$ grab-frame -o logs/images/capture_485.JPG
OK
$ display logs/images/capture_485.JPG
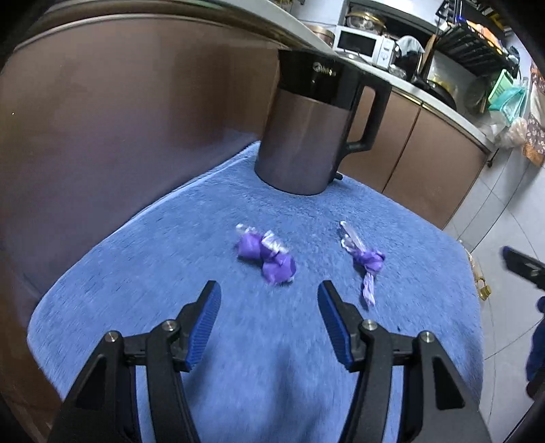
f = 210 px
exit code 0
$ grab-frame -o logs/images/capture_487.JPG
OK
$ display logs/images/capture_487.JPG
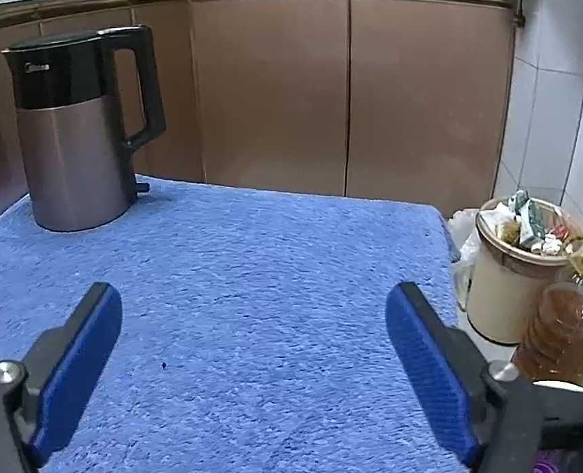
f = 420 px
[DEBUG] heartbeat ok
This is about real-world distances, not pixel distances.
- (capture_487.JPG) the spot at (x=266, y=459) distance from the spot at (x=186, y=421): 2.5in
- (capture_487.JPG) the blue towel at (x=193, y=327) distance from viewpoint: 13.8in
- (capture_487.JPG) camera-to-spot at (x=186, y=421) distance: 10.7in
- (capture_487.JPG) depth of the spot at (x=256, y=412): 11.0in
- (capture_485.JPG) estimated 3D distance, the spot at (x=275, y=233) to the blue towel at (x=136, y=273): 7.0in
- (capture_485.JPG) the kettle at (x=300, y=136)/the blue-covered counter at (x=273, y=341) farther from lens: the kettle
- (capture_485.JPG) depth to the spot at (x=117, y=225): 8.9in
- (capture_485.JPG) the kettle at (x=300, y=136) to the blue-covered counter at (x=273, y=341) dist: 10.8in
